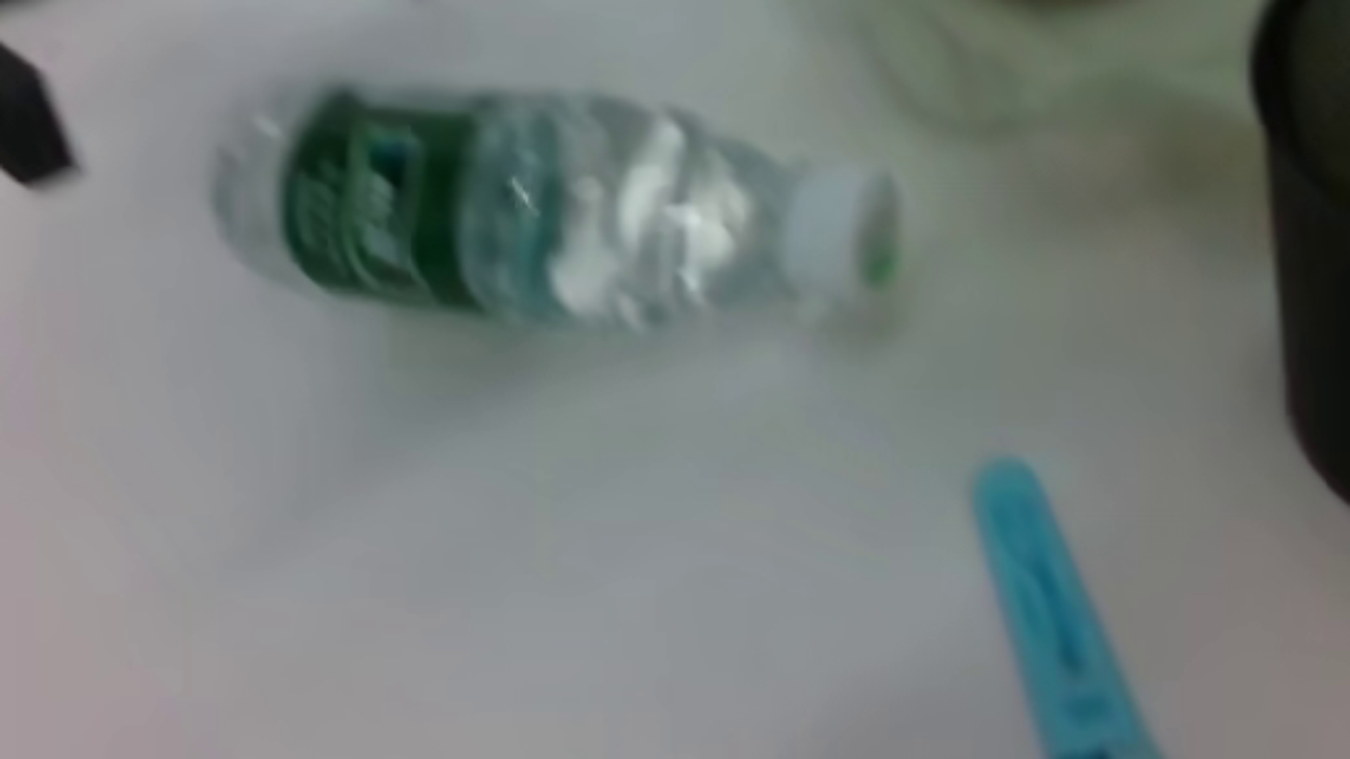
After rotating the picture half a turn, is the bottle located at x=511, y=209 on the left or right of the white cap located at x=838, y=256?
right
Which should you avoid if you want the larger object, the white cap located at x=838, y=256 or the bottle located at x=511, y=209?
the white cap
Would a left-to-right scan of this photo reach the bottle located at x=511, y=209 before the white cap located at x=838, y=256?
yes
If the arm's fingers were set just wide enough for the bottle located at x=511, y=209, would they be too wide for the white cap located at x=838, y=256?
yes
